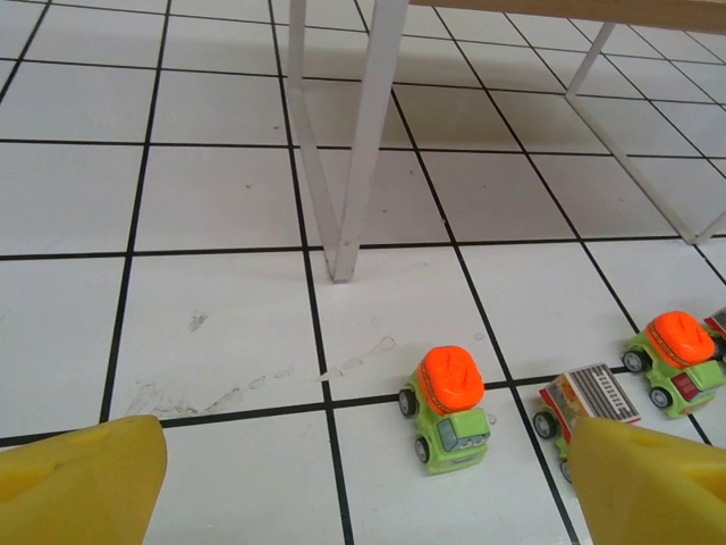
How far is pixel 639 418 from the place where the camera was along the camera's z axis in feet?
0.655

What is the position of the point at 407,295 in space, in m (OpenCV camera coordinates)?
(0.028, 0.012, 0.267)

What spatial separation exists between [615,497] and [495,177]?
0.305 m

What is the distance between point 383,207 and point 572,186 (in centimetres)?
16.7

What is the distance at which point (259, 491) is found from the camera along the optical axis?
0.620ft

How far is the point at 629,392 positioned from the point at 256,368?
0.206 meters

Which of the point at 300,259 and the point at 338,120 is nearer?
the point at 300,259

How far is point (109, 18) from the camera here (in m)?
0.403

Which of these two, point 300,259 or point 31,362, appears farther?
point 300,259

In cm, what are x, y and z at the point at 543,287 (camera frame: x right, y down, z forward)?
(11.8, 0.8, 28.9)

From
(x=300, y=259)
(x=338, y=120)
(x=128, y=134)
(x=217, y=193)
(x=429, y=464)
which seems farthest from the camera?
(x=338, y=120)

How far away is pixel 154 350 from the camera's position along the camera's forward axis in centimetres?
21.9

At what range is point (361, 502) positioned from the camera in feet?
0.633

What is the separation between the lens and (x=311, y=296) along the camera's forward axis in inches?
10.03

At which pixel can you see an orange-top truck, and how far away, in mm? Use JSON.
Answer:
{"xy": [450, 407], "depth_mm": 193}

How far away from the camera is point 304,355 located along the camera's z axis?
23.1 centimetres

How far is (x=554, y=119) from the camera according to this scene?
0.426 meters

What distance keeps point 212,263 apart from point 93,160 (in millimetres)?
118
